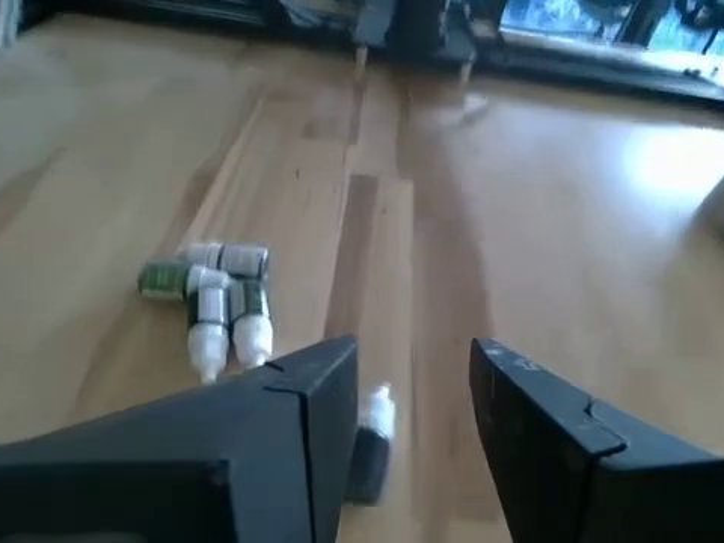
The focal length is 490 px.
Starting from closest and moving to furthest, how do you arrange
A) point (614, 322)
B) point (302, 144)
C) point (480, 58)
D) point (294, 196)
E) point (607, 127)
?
1. point (614, 322)
2. point (294, 196)
3. point (302, 144)
4. point (607, 127)
5. point (480, 58)

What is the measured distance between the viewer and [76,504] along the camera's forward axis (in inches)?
1.42

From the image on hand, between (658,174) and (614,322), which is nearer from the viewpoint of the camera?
(614,322)

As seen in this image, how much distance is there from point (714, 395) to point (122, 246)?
322 millimetres

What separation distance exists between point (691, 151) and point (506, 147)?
0.622 ft

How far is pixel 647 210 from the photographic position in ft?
1.18

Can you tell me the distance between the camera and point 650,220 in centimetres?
34.9

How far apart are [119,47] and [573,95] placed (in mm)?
452

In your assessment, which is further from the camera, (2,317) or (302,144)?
(302,144)

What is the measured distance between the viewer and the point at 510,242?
12.34 inches

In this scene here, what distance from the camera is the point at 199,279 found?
0.24 meters

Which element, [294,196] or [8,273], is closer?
[8,273]

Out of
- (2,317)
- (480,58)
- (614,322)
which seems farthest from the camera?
(480,58)

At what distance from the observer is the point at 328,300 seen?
25.9cm

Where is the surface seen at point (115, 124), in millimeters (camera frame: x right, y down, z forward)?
(-181, -108, 360)

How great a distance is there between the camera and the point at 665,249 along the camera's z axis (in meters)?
0.33

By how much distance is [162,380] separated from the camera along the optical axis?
215 mm

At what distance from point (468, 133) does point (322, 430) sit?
386mm

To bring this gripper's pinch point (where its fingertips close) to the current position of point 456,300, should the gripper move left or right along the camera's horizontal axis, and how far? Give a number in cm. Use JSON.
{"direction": "right", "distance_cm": 3.9}

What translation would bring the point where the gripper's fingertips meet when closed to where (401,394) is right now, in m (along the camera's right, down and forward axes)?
(0.005, 0.038, 0.114)

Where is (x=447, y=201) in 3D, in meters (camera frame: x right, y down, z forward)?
(0.059, -0.049, 0.338)

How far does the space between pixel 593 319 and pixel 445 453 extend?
0.416 feet

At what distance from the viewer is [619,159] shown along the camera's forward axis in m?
0.41

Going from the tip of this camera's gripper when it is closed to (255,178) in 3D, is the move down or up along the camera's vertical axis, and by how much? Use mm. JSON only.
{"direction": "up", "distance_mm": 81}

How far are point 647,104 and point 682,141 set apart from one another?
0.08 m

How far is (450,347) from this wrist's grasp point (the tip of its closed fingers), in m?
0.14

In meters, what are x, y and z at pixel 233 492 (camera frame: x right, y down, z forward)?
(-0.010, 0.017, 0.037)
